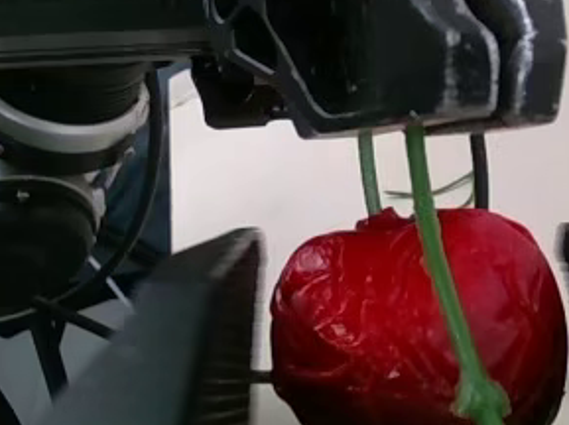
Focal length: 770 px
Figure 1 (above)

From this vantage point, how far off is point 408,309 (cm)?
8.2
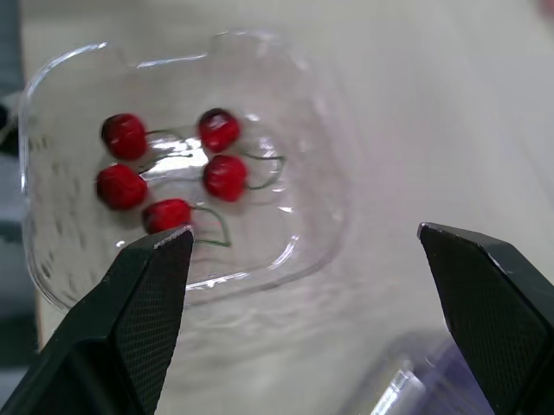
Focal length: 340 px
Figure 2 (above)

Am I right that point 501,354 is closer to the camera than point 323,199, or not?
Yes.
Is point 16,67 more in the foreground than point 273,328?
No.
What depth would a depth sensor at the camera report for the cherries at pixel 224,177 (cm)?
23.3
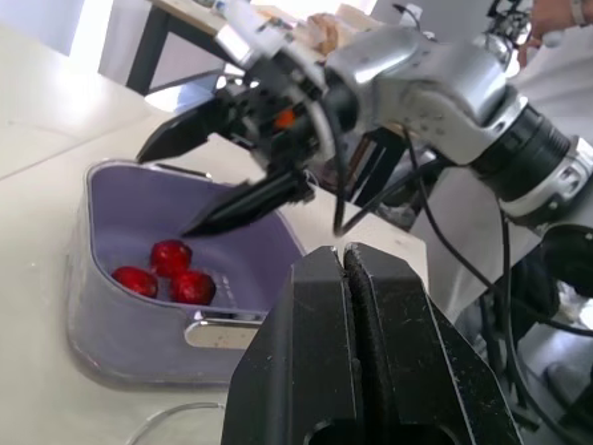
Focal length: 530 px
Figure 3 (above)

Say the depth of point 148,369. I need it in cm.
29.0
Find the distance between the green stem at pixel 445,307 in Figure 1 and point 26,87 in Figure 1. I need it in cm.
21.1
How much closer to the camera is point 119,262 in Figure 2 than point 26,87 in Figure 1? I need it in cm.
18.7
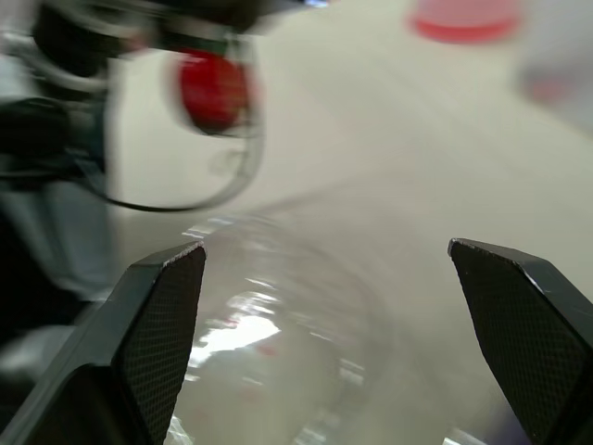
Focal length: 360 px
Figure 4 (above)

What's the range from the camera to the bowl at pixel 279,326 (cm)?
28.0
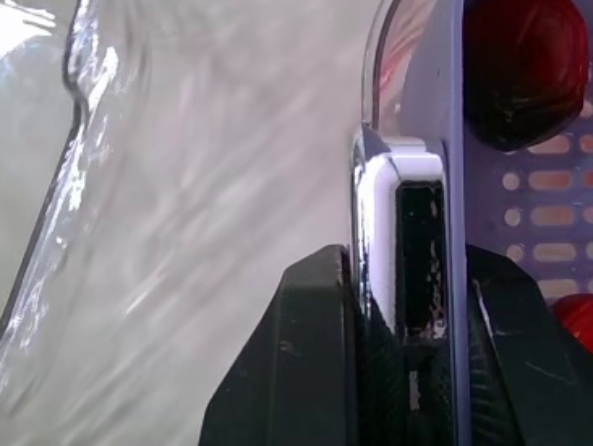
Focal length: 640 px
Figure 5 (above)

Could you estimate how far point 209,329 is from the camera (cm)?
18.4
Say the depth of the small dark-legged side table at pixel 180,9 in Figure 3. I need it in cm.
122.1
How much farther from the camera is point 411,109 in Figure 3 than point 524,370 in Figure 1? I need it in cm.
26.2
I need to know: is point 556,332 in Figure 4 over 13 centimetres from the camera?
No.
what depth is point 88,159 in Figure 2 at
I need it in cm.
23.7
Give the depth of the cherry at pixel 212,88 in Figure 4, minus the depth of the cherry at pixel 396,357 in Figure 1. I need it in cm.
6.8
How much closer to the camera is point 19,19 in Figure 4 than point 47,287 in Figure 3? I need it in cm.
6.6
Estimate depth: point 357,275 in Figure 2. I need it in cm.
23.8
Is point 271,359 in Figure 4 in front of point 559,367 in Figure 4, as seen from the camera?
No.
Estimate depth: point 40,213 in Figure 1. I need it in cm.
28.8
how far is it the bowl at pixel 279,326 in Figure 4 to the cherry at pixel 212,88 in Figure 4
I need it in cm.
18.9
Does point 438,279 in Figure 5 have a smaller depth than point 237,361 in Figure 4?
Yes.
